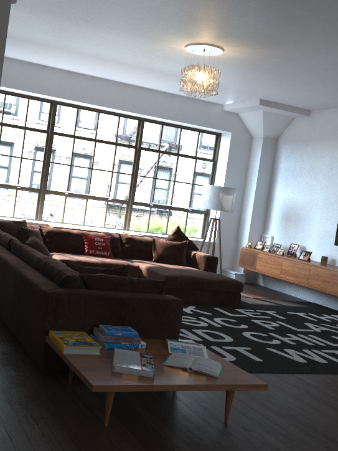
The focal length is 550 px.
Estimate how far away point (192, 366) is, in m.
3.326
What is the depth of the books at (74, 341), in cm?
343.0
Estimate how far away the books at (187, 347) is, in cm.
372.2
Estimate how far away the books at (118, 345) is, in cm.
360.4
